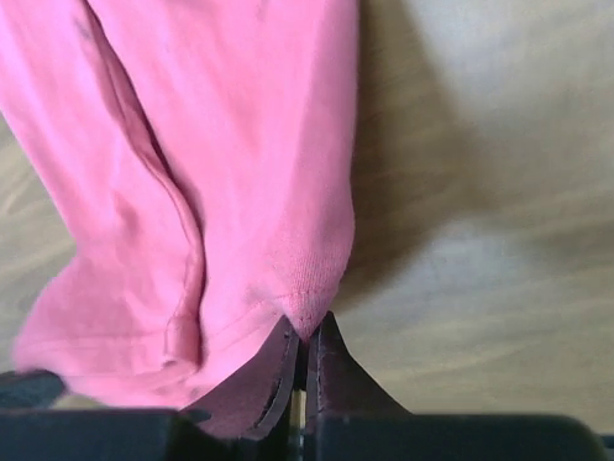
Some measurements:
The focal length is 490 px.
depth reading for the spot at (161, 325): 248 mm.
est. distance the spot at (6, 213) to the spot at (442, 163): 317 mm.
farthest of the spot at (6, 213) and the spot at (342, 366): The spot at (6, 213).
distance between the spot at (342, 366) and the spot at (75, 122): 233 mm.
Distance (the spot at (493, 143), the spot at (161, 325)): 179 mm.
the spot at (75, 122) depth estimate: 269 mm.
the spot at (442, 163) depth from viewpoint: 177 mm.
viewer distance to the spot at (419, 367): 211 mm.
